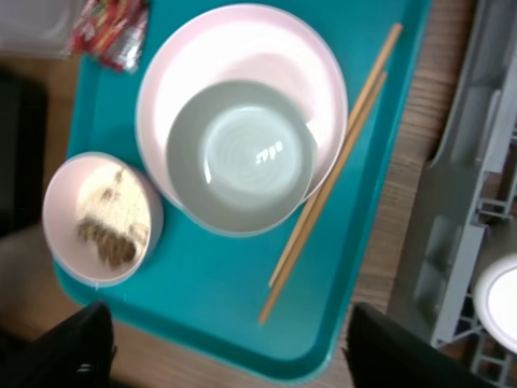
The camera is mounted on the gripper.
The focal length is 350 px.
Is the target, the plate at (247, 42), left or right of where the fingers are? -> The answer is right.
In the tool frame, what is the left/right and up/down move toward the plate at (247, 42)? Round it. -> It's 1cm right and 6cm up.
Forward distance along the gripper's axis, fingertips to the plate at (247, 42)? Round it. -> Approx. 26cm.
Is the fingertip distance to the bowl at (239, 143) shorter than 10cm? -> no
